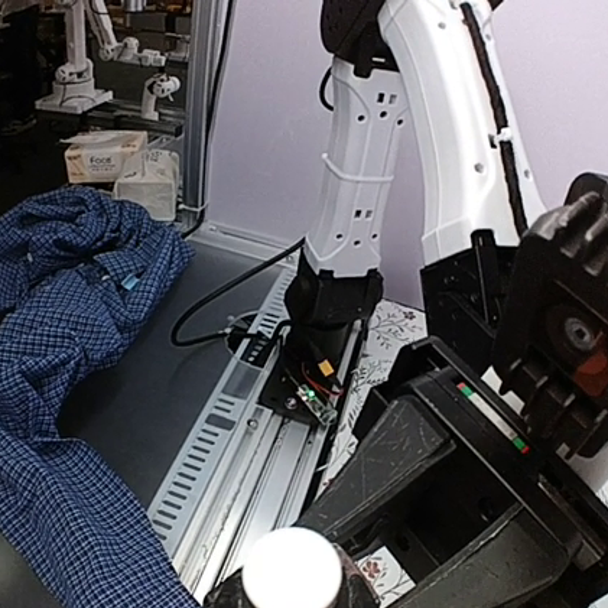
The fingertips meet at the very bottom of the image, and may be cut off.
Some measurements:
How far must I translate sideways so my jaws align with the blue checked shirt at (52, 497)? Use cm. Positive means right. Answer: -18.5
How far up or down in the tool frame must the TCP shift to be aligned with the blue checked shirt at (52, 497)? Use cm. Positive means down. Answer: 16.8
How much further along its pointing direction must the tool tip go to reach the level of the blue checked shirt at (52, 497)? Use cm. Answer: 19.9
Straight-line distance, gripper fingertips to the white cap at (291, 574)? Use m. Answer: 0.029
